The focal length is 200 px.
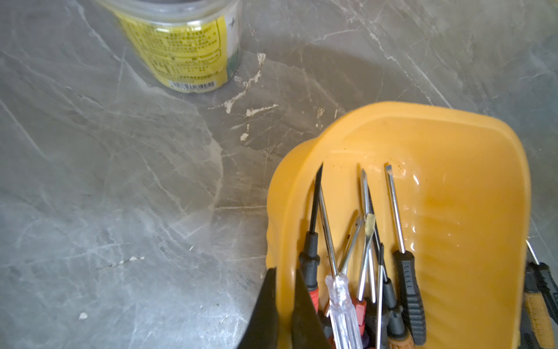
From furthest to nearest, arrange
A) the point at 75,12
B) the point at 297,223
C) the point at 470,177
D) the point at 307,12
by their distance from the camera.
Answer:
1. the point at 307,12
2. the point at 470,177
3. the point at 75,12
4. the point at 297,223

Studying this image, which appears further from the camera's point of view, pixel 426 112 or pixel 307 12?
pixel 307 12

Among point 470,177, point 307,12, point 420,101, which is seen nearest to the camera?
point 470,177

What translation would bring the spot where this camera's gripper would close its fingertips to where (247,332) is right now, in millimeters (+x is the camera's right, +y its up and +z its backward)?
(-10, 3, 34)

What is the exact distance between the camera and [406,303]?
0.558ft

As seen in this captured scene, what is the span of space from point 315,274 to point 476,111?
10.39 inches

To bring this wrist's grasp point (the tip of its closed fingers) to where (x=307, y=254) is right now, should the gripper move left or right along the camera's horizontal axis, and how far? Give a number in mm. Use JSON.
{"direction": "right", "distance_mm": 20}

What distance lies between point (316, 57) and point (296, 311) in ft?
0.61

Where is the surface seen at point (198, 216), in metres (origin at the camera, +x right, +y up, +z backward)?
(-0.061, -0.032, -0.146)

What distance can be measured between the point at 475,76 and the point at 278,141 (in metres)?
0.27

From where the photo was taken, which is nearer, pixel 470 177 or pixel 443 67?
pixel 470 177

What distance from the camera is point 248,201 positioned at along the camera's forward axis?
15.7 centimetres

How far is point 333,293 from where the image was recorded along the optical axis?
15.3cm

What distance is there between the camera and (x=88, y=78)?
0.439ft

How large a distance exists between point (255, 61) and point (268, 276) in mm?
154

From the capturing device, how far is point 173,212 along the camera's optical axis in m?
0.14

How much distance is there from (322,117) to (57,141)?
193 mm

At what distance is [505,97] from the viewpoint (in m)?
0.25

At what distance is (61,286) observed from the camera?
0.12m

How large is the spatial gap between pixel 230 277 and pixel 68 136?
0.14 metres

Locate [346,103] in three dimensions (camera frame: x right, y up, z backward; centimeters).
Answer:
(6.3, 5.9, -18.7)

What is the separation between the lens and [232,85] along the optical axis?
0.16 m

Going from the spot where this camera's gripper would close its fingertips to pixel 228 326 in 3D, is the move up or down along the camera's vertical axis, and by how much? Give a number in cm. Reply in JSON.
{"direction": "down", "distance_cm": 6.0}

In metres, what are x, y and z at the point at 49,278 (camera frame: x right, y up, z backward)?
(-0.144, -0.064, -0.122)

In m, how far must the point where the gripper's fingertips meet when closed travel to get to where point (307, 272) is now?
0.06

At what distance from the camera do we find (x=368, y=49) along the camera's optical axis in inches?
7.84

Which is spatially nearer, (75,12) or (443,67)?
(75,12)
